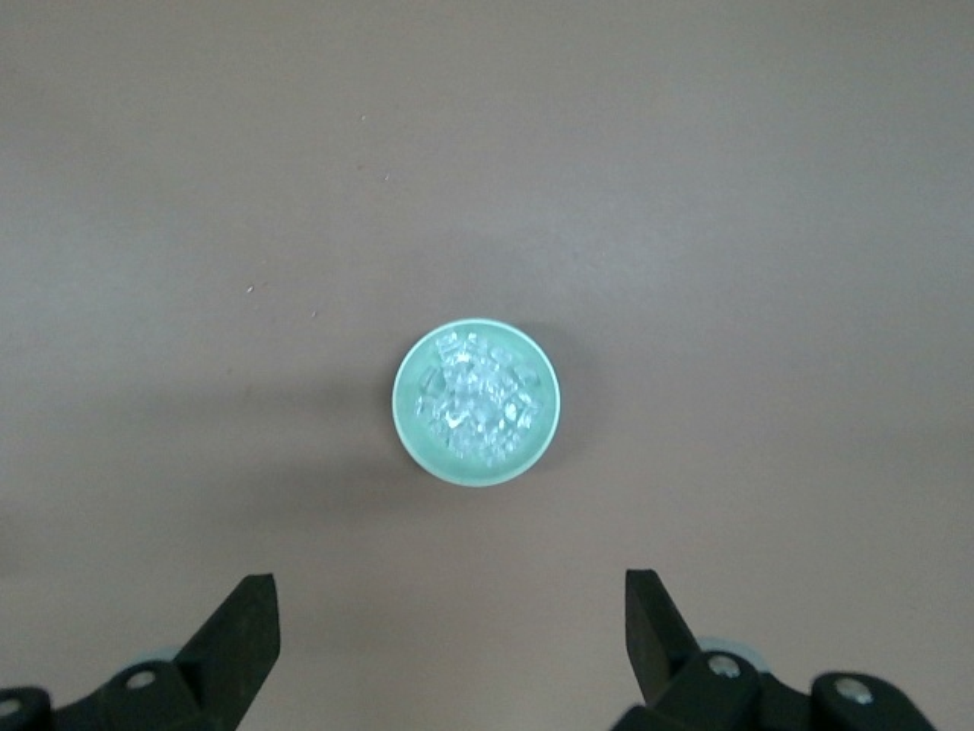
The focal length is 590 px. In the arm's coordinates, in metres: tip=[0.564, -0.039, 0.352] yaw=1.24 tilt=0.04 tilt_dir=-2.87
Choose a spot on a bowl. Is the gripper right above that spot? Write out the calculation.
Bowl: pixel (410, 411)
Where the gripper would land: (484, 407)
Offset right in the picture ≈ -0.061 m
Offset up in the picture ≈ -0.001 m
Picture right, in the arm's axes = (cos(yaw), sin(yaw)) = (cos(1.24), sin(1.24)) = (0.325, 0.946)
Picture up, in the arm's axes = (-sin(yaw), cos(yaw)) = (-0.946, 0.325)
Move = offset right · picture right + offset up · picture up = -0.061 · (0.325, 0.946) + (-0.001) · (-0.946, 0.325) = (-0.019, -0.058) m
Goal = tip + move = (0.564, -0.039) + (-0.019, -0.058) = (0.545, -0.097) m
Length of the move = √((-0.019)² + (-0.058)²) = 0.061 m
Lined up (within 0.02 m)? 0.061 ≥ 0.02, so no
